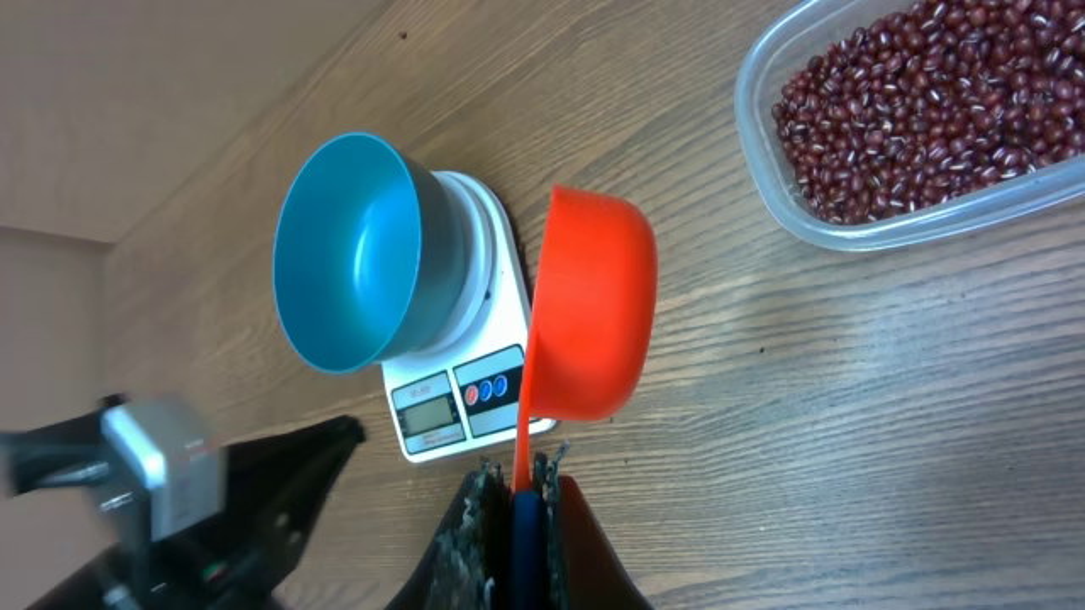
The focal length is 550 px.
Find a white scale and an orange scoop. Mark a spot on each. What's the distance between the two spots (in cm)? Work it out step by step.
White scale: at (450, 382), depth ≈ 42.1 cm
Orange scoop: at (594, 307), depth ≈ 11.0 cm
Gap in the image plane ≈ 9.9 cm
Depth gap = 42.1 - 11.0 = 31.1 cm
Distance = sqrt(gap in the image plane^2 + depth gap^2) = sqrt(9.9^2 + 31.1^2) = 32.6 cm
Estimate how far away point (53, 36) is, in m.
0.503
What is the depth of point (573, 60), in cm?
40.4
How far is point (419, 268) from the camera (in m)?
0.330
